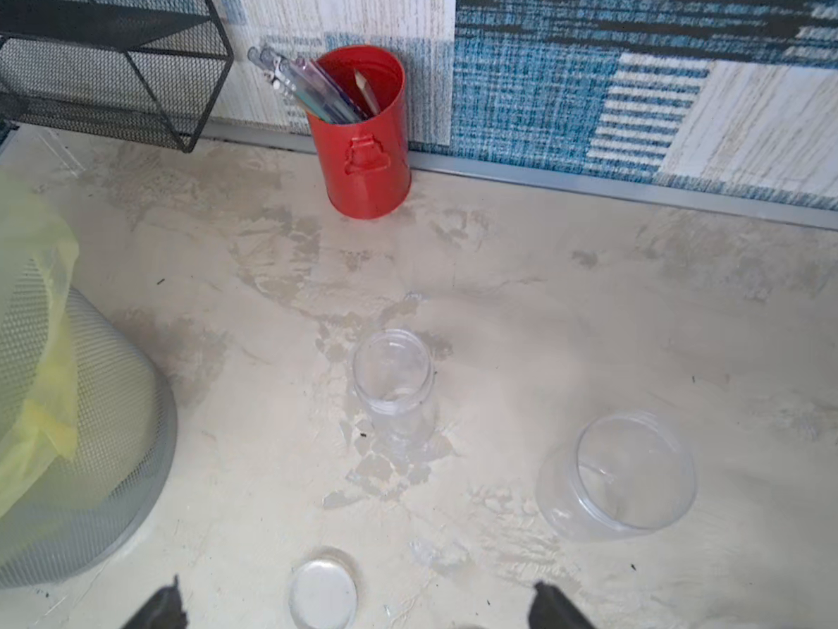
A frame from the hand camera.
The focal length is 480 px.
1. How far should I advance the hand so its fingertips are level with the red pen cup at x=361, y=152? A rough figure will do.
approximately 39 cm
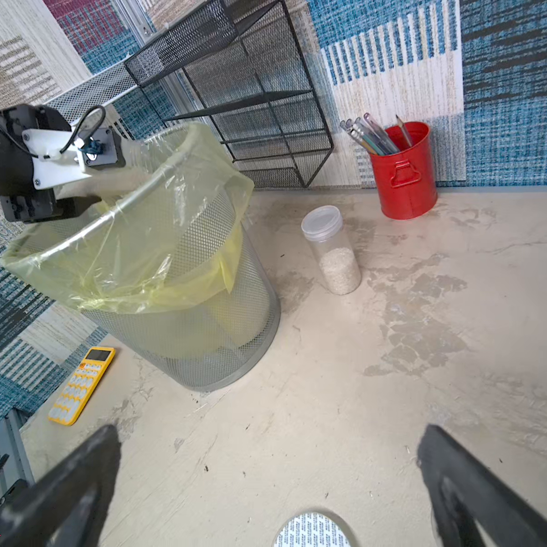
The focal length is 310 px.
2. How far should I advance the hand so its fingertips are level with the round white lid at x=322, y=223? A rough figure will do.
approximately 33 cm
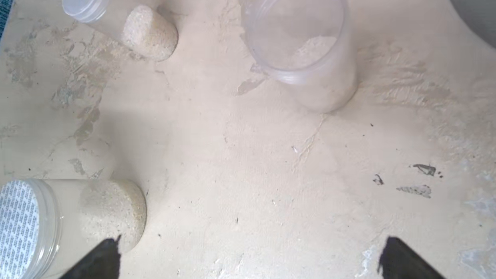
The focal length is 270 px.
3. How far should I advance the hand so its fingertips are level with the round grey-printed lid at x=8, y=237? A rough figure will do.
approximately 9 cm
